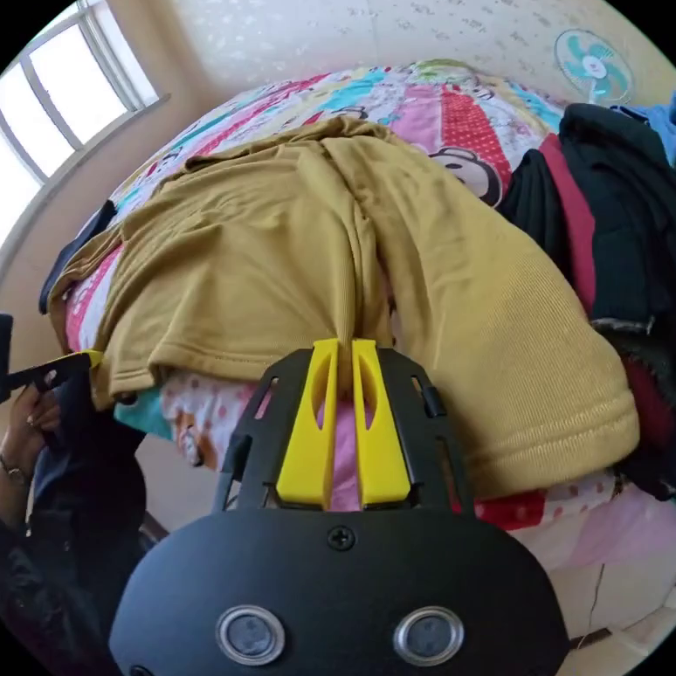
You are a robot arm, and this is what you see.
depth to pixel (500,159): 27.3 cm
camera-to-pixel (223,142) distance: 54.1 cm
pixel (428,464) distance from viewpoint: 6.3 cm
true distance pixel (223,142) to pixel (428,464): 85.3 cm
